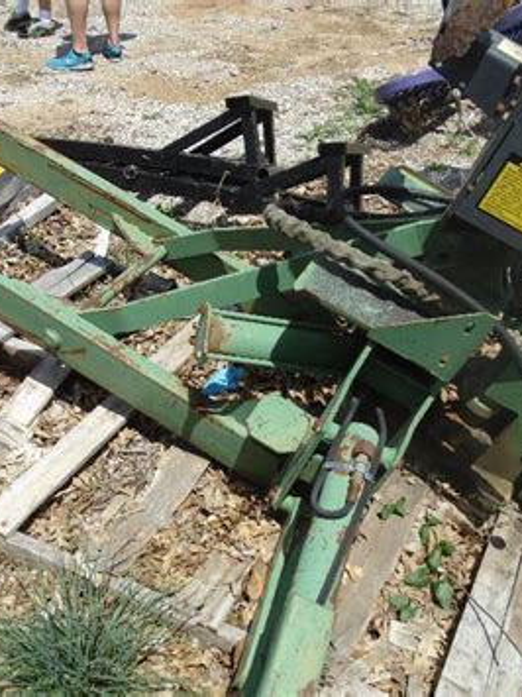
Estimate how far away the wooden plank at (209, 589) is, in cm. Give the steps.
Opposite edges: (248, 556), (198, 621)
Actual size ≈ 28.5 cm
Apparent size = √((248 − 198)² + (621 − 556)²) = 82 px
Focal length ≈ 790 px
Depth = focal length × actual size ÷ apparent size = 790 × 28.5 ÷ 82 = 274.6 cm
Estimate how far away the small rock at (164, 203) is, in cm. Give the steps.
Opposite edges: (147, 200), (186, 204)
Actual size ≈ 24.6 cm
Apparent size = √((186 − 147)² + (204 − 200)²) = 39 px
Depth = focal length × actual size ÷ apparent size = 790 × 24.6 ÷ 39 = 498.3 cm
